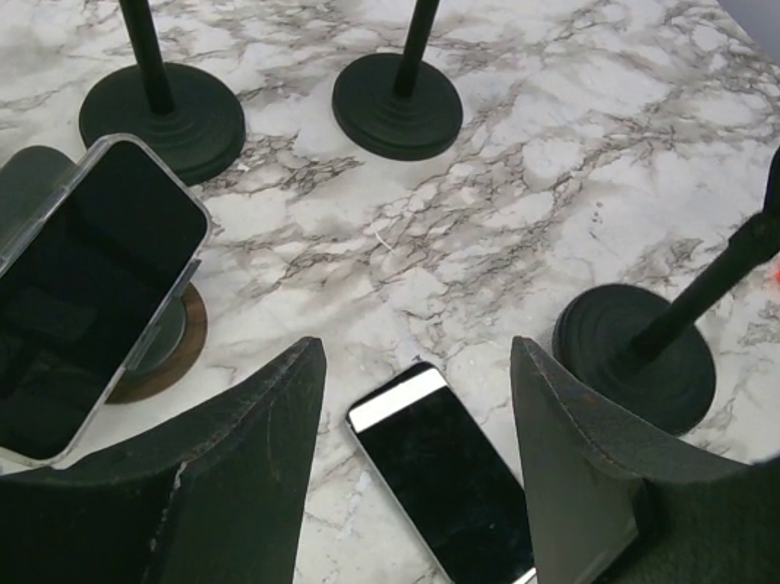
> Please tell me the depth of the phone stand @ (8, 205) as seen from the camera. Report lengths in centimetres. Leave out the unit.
24.1
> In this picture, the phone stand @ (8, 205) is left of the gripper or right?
left
